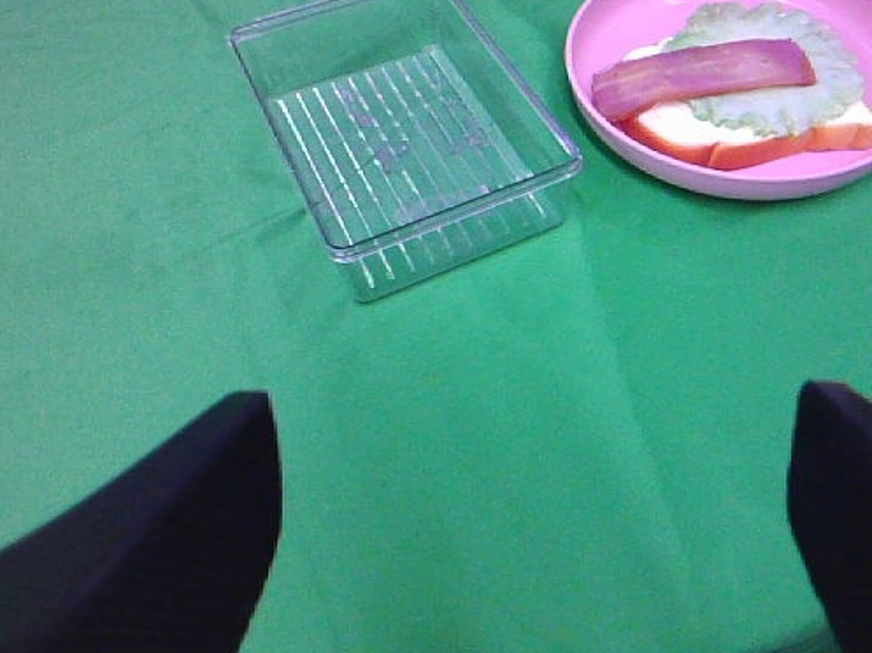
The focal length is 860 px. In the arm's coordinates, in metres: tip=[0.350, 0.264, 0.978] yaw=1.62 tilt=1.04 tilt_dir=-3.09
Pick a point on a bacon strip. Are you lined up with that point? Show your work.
Bacon strip: pixel (630, 86)
Spot straight below the gripper: below the image
Offset right in the image ~ 0.061 m
Offset up in the image ~ 0.325 m
Image right, in the arm's axes = (cos(yaw), sin(yaw)) = (cos(1.62), sin(1.62)) = (-0.049, 0.999)
Image up, in the arm's axes = (-sin(yaw), cos(yaw)) = (-0.999, -0.049)
Move = offset right * image right + offset up * image up = 0.061 * (-0.049, 0.999) + 0.325 * (-0.999, -0.049) = (-0.328, 0.045) m
Goal = tip + move = (0.350, 0.264) + (-0.328, 0.045) = (0.022, 0.309) m
Distance to move = sqrt((-0.328)**2 + 0.045**2) = 0.331 m
Lined up (within 0.02 m)? 0.331 >= 0.02, so no
